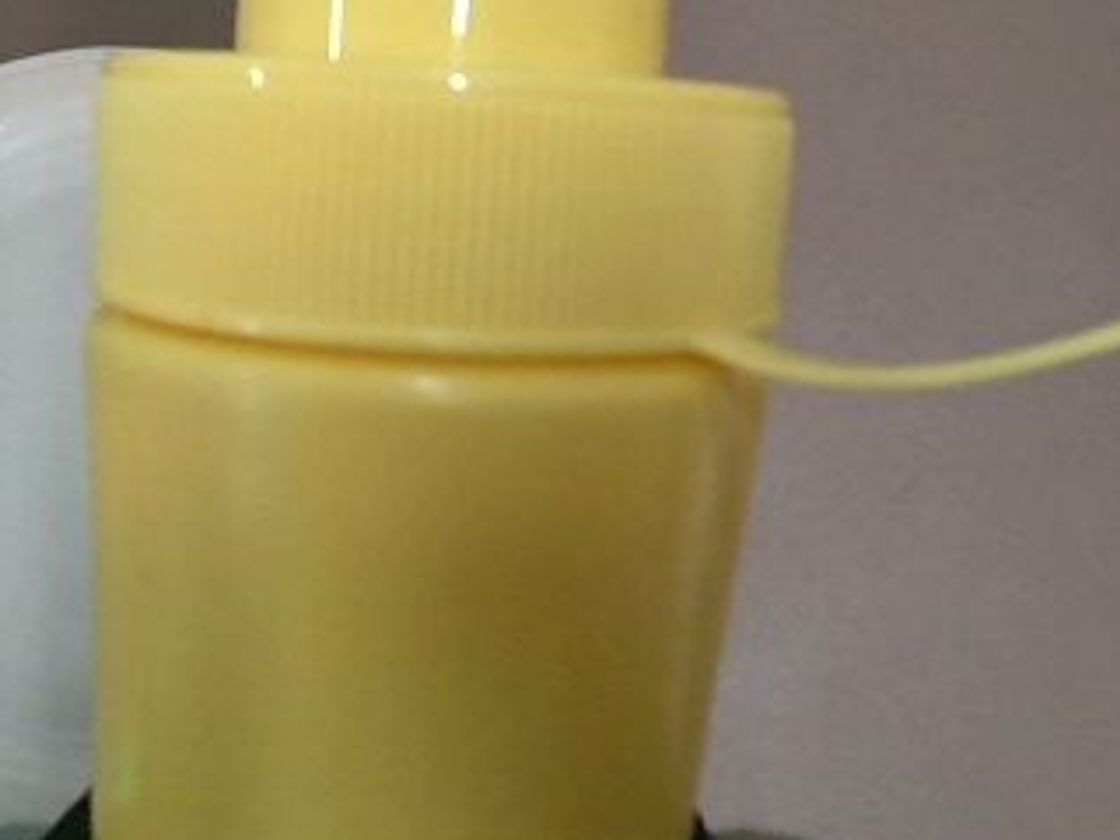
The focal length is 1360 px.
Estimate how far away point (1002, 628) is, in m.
0.346
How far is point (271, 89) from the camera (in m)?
0.074
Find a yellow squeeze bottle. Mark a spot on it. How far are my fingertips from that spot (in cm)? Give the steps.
Where the fingertips would meet: pixel (413, 768), depth ≈ 16.4 cm
Yellow squeeze bottle: pixel (418, 453), depth ≈ 7.5 cm
Ahead = object depth - fingertip depth = 7.5 - 16.4 = -8.9 cm
Right of the fingertips ≈ 0.6 cm
Down from the fingertips ≈ -5.0 cm
Total distance = √(ahead² + right² + down²) = √((-8.9)² + 0.6² + (-5.0)²) = 10.2 cm
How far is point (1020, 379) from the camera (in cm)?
35.4
